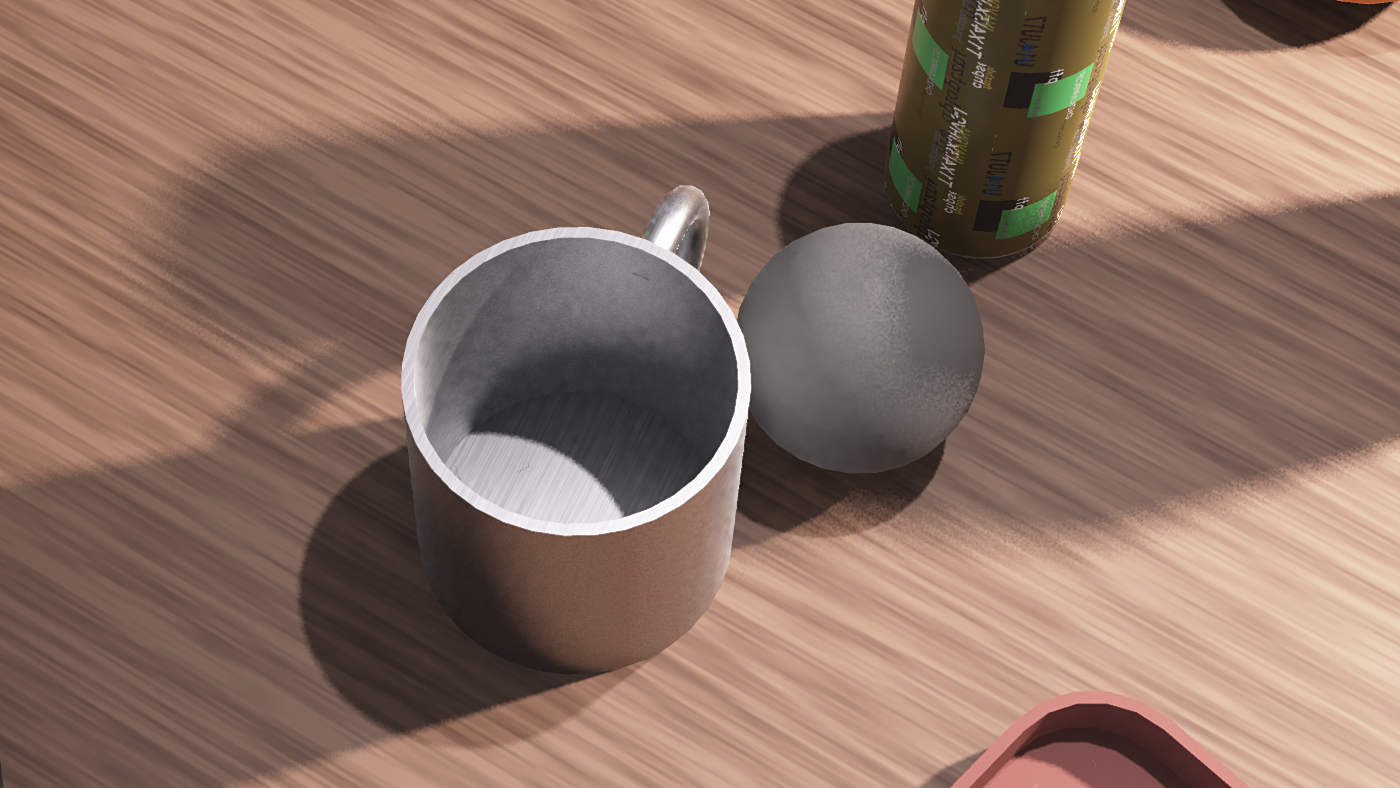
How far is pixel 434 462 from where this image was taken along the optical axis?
2.225ft

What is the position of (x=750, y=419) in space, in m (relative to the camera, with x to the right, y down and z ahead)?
(0.014, 0.007, 0.785)

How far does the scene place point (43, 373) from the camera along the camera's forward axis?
2.567 ft

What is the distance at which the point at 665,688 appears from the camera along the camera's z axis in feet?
2.45

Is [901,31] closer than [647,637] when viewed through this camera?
No

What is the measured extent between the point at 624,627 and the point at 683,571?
2.4 centimetres

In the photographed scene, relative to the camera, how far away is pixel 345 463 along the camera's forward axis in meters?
0.77

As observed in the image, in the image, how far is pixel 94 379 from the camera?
78.2 centimetres

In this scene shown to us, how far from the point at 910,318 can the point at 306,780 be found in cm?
19.5

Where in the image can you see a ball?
[861, 348]

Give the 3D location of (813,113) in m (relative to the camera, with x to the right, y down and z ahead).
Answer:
(0.033, -0.082, 0.832)

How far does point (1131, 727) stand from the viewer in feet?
2.42

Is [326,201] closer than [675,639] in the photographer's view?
No

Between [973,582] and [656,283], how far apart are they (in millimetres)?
124

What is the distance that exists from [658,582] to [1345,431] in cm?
20.9

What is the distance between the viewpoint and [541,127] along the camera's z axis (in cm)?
82.6

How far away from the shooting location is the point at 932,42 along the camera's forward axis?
2.412ft

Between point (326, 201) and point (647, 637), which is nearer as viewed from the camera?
point (647, 637)
